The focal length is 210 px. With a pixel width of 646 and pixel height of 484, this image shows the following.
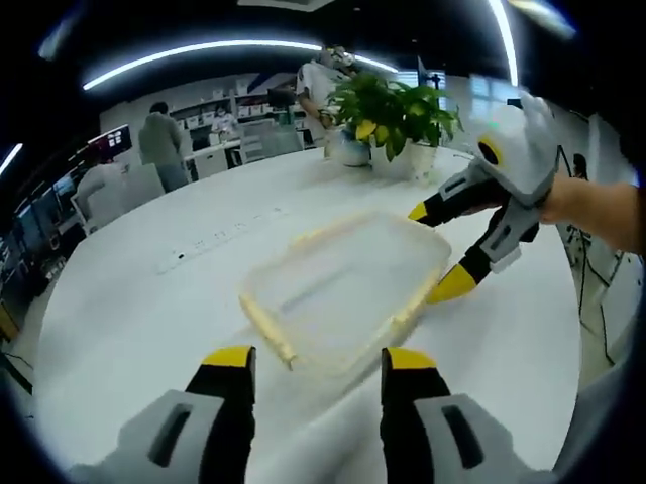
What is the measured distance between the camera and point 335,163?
29.58 inches

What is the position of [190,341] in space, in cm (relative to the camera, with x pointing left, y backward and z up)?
(13.7, -18.1, -9.7)

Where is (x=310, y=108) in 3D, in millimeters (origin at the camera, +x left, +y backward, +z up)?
(60, -1194, 946)

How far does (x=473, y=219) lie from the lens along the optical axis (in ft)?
1.18

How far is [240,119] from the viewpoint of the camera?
15.269 feet

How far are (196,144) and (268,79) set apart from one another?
9.292ft

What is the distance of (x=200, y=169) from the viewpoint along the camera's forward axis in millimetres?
2286

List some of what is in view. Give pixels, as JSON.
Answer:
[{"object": "white round table", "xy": [131, 303]}]

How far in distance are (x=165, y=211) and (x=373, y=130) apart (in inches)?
24.73

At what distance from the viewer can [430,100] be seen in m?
0.38

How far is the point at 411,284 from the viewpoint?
0.647ft

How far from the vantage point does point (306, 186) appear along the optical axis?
53.9cm

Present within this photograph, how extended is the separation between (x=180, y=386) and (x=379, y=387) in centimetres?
18.0

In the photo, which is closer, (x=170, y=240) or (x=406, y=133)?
(x=170, y=240)

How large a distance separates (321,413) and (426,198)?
476 mm

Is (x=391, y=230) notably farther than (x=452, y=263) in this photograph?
No

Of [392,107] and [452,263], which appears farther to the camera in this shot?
[392,107]

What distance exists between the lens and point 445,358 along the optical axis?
0.15 meters
